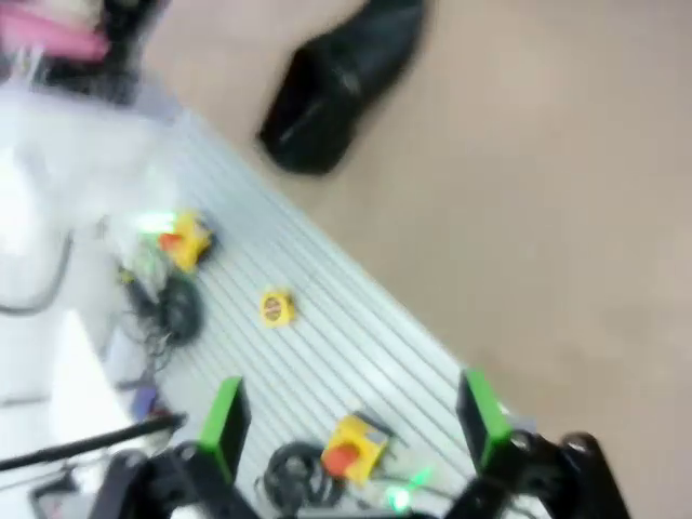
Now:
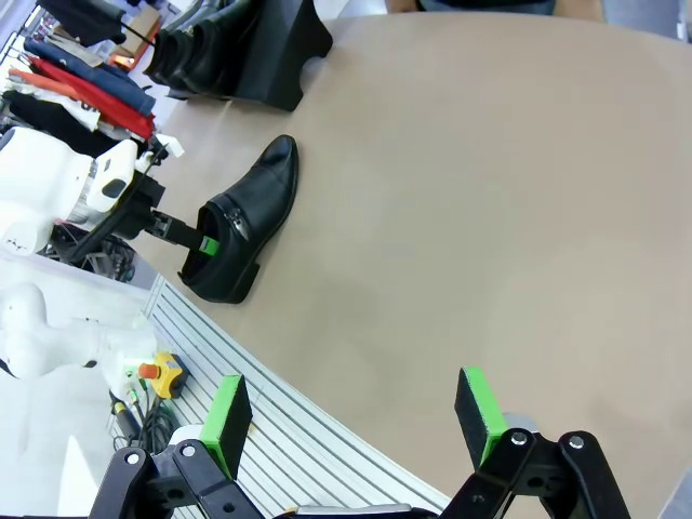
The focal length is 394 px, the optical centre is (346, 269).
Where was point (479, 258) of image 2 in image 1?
[644, 197]
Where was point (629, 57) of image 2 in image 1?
out of view
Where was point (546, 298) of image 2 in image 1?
out of view
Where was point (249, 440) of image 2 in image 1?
[294, 328]
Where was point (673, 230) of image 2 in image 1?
out of view
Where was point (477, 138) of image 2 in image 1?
[652, 61]
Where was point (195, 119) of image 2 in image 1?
out of view
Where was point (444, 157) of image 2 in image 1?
[615, 66]
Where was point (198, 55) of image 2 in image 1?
out of view
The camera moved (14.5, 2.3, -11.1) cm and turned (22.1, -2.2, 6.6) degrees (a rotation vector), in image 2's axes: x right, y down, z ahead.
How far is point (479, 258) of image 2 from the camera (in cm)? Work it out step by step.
In image 1: (644, 197)
Lens distortion: too large to triangulate
Estimated depth ≈ 39.7 cm
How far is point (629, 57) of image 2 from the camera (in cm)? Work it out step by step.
In image 1: out of view, so can't triangulate
Estimated depth ≈ 33.5 cm
